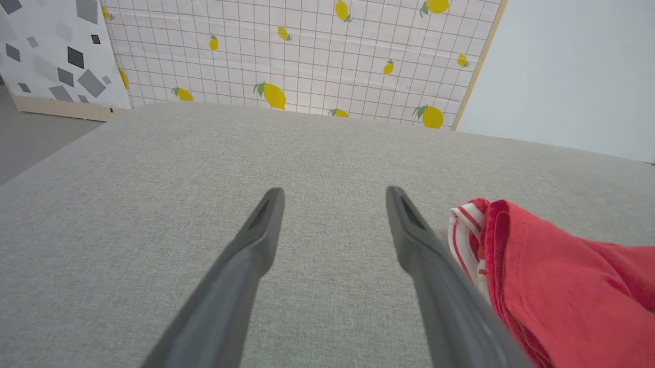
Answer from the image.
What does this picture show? Two blurry gripper fingers reach over a plain grey surface with a crumpled piece of fabric at the right and patterned panels behind.
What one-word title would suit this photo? Gripper
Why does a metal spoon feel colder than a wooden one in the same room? Metal conducts heat away from your hand faster than wood does.
Depth comparison between the spot at <85, 175> and the garment seen at <572, 298>: which is farther? The spot at <85, 175>.
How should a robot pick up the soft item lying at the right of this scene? Pinch a raised fold of the fabric gently between the fingers and lift it slowly.
